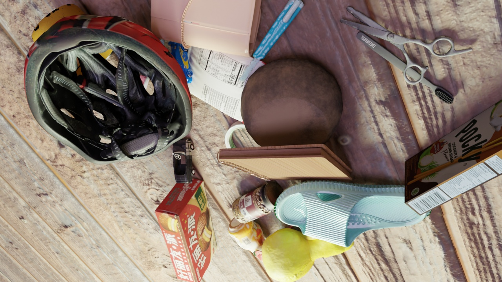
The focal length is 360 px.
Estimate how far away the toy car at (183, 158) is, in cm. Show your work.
Opposite edges: (183, 138), (184, 183)
Actual size ≈ 9.2 cm
Size in pixels = √((184 - 183)² + (183 - 138)²) = 45 px
Depth = focal length · actual size / size in pixels = 360 · 9.2 / 45 = 73.6 cm
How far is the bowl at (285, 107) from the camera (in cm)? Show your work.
Opposite edges: (241, 102), (342, 102)
Actual size ≈ 15.8 cm
Size in pixels = 342 - 241 = 101 px
Depth = focal length · actual size / size in pixels = 360 · 15.8 / 101 = 56.3 cm
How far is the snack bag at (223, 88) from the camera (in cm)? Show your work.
Opposite edges: (250, 57), (239, 121)
Actual size ≈ 10.9 cm
Size in pixels = √((250 - 239)² + (121 - 57)²) = 65 px
Depth = focal length · actual size / size in pixels = 360 · 10.9 / 65 = 60.4 cm
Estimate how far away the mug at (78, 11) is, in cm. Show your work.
Opposite edges: (31, 35), (115, 56)
Actual size ≈ 15.4 cm
Size in pixels = √((115 - 31)² + (56 - 35)²) = 87 px
Depth = focal length · actual size / size in pixels = 360 · 15.4 / 87 = 63.7 cm
